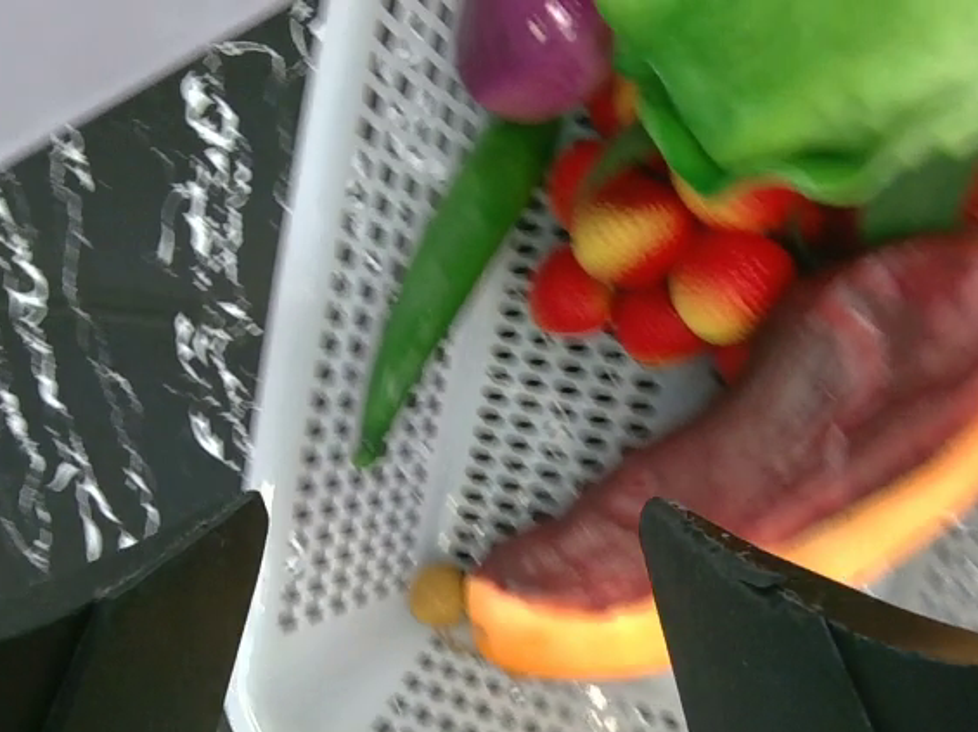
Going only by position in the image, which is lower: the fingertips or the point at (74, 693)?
the point at (74, 693)

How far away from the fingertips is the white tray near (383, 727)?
approx. 14.6 cm

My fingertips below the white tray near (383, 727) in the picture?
no

